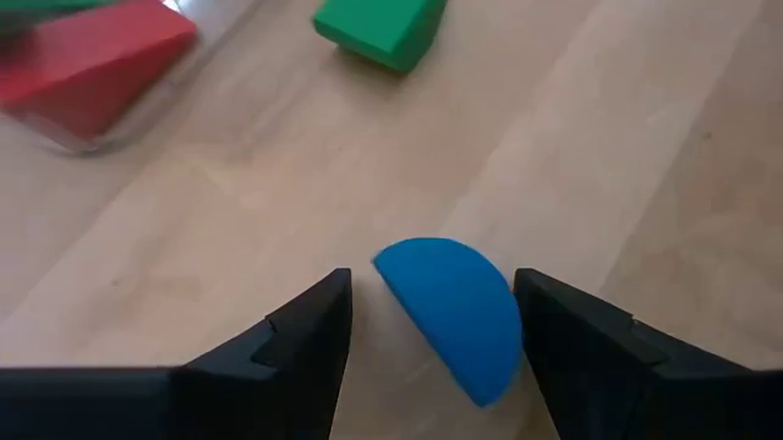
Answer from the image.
How should the jaws travel relative to themselves to get to the green cube @ 384,29, in centimetres? Return JSON. Positive means right and up and forward.

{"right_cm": -1.3, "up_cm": 7.0, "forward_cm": 3.3}

Can you see if the red block is left of the fingertips? Return JSON.

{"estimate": true}

How far vertically does the red block sit from the gripper's forward line, in the gripper's own frame, in centimetres? Return JSON. Count up as positive.

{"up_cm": 6.0}

